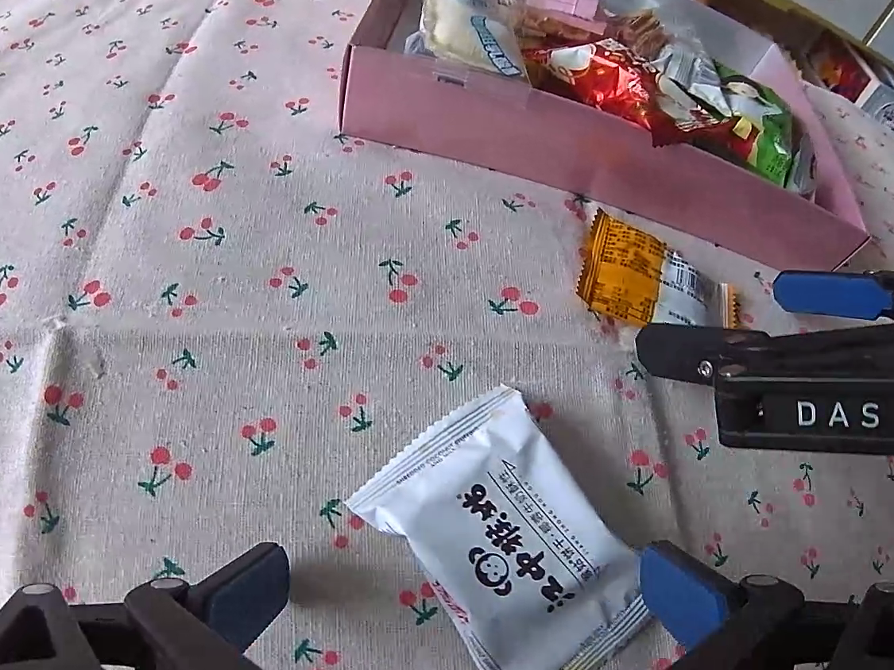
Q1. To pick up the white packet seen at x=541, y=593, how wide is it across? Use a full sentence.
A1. Width-wise, the white packet seen at x=541, y=593 comes in at 49 mm.

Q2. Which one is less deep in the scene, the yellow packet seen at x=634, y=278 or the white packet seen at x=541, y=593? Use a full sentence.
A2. Of the yellow packet seen at x=634, y=278 and the white packet seen at x=541, y=593, the lower depth value goes to the white packet.

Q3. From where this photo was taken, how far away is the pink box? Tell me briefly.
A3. The scene depth at the pink box is 207 mm.

